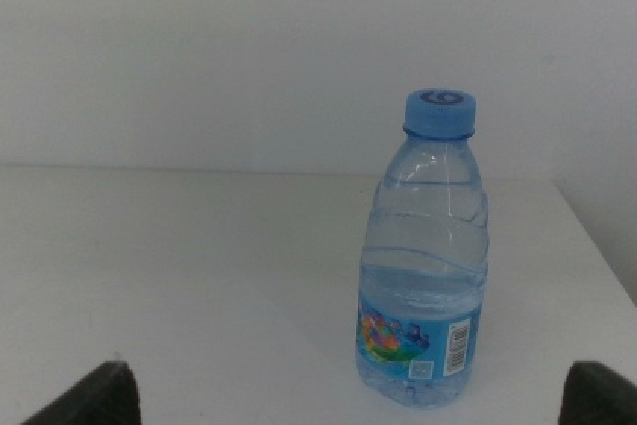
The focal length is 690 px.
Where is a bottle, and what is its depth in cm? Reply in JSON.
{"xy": [426, 236], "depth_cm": 32.6}
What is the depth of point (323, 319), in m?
0.45
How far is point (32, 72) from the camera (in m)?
0.61
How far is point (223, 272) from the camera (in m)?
0.50
